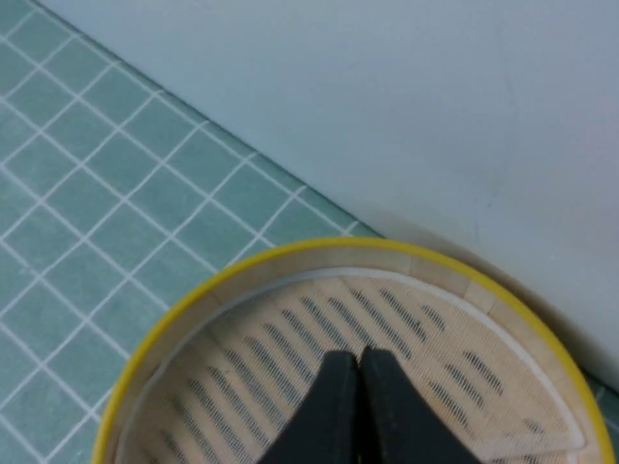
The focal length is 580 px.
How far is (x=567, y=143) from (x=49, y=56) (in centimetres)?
48.1

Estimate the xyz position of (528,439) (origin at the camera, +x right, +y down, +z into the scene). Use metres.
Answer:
(0.121, 0.114, 0.316)

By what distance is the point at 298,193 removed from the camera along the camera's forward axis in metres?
0.442

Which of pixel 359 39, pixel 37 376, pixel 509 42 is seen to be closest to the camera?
pixel 509 42

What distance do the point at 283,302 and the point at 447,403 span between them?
0.378 ft

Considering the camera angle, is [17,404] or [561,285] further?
[17,404]

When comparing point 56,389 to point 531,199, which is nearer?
point 531,199

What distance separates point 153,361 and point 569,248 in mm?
226

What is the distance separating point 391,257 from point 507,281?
67mm

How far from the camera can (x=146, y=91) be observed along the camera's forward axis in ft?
1.660

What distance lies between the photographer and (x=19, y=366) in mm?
412

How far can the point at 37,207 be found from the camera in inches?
18.44

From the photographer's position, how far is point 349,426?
8.6 centimetres

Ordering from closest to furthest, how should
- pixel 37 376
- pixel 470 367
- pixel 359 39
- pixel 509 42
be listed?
pixel 509 42 → pixel 359 39 → pixel 470 367 → pixel 37 376

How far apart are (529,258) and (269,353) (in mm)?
161

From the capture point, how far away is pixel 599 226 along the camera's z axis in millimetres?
232

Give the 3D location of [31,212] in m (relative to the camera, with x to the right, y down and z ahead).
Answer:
(-0.214, -0.015, 0.467)

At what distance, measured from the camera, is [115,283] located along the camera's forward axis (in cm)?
43.0

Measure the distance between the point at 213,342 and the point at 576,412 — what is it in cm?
20.9

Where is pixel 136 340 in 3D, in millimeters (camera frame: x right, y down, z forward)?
(-119, 75, 408)

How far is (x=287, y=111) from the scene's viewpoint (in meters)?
0.359

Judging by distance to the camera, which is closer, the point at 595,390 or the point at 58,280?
the point at 595,390

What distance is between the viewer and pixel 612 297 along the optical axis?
0.270 metres
